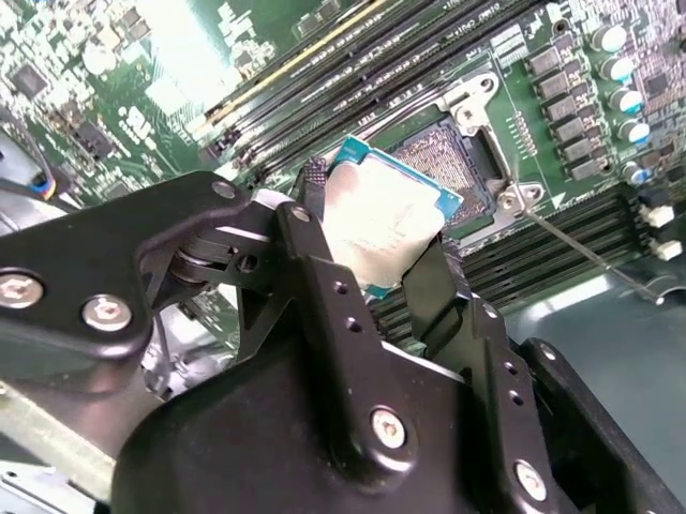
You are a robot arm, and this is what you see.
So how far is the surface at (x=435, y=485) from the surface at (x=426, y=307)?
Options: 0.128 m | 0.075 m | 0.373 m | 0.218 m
0.075 m
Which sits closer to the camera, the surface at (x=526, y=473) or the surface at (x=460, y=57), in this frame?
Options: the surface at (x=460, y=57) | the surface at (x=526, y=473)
the surface at (x=526, y=473)
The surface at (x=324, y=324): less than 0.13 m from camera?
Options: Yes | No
Yes
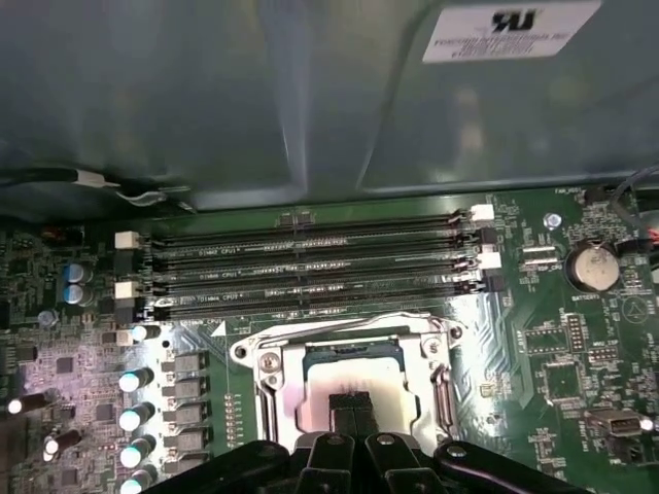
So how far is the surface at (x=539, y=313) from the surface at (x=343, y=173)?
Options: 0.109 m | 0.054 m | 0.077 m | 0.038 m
0.109 m
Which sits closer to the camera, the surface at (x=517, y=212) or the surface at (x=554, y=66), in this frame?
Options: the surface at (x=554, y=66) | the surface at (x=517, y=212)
the surface at (x=554, y=66)
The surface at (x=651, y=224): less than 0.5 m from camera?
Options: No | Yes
Yes
